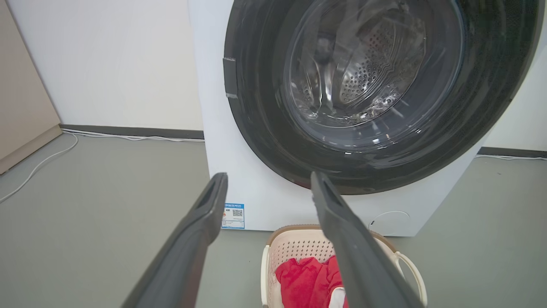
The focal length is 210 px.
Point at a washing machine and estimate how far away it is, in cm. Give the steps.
Position in the image: (357, 89)
Edge pixels: (203, 118), (498, 118)
Span in the image = 498 − 203 = 295 px
Real span ≈ 55.0 cm
Distance = focal length × real span ÷ span in the image = 210 × 55.0 ÷ 295 = 39.2 cm
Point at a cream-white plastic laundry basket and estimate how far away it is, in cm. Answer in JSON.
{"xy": [299, 242], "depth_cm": 51.4}
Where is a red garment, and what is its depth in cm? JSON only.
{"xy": [308, 278], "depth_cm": 49.0}
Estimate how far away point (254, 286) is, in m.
0.516
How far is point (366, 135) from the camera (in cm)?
45.6
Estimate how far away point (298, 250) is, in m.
0.523
